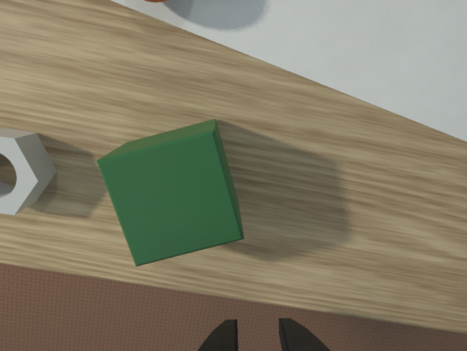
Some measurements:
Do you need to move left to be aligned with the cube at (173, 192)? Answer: Yes
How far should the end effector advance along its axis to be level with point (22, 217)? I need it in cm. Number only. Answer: 1.7
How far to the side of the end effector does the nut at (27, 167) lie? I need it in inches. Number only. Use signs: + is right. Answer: -3.7
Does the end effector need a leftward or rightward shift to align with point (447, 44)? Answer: right
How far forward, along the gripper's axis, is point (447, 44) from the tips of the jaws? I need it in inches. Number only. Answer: 0.9
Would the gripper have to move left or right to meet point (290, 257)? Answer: right
